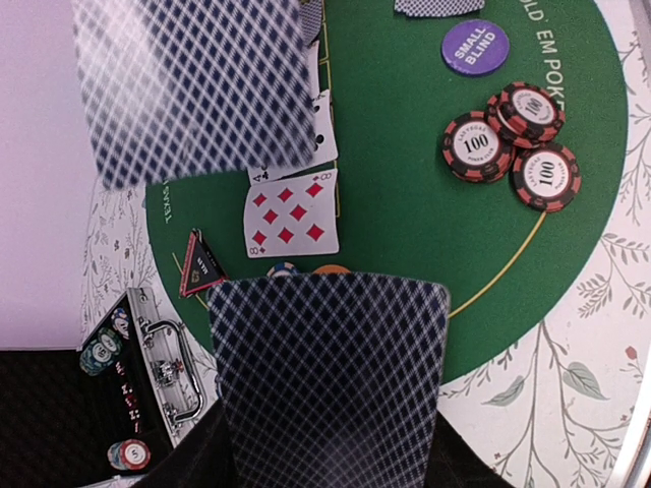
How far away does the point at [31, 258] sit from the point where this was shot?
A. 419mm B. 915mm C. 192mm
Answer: A
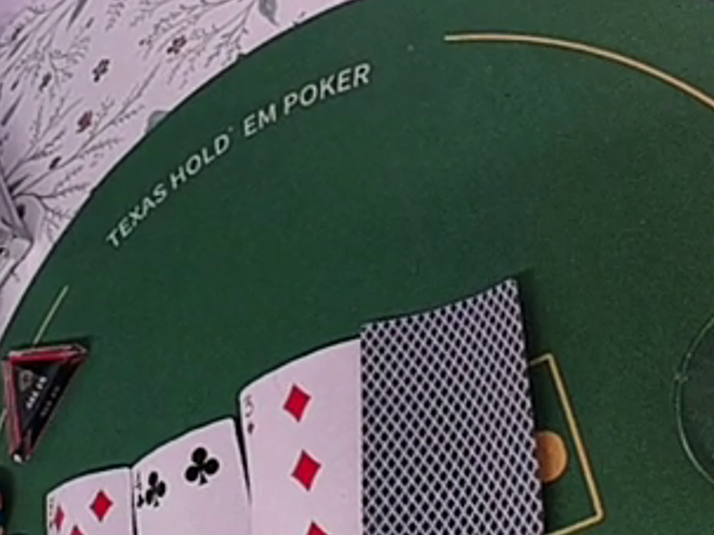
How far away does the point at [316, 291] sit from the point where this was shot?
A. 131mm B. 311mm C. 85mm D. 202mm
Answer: B
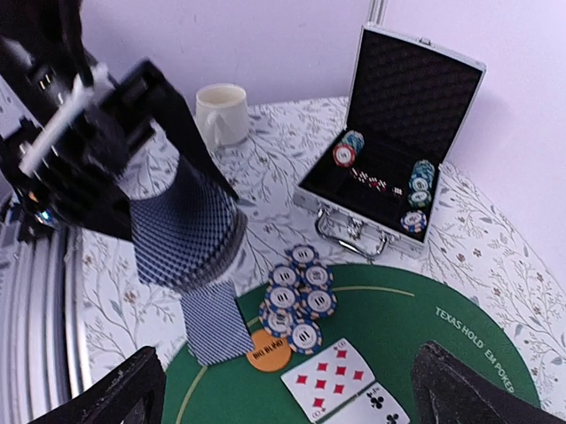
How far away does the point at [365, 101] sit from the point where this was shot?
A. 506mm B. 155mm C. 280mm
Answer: A
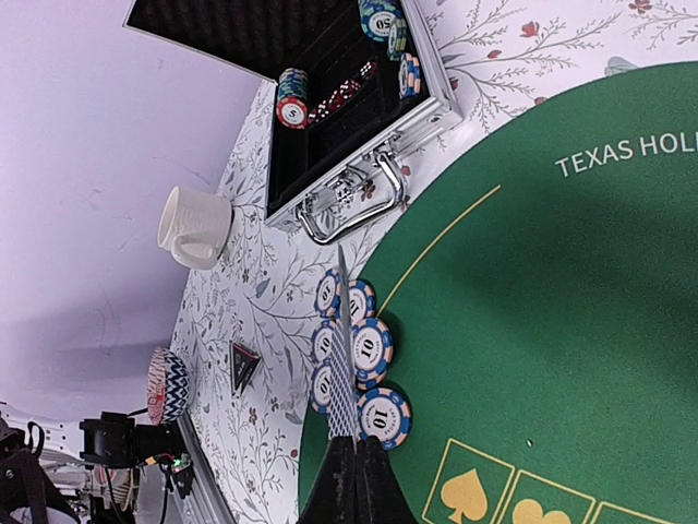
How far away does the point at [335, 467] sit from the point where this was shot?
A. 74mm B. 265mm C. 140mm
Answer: A
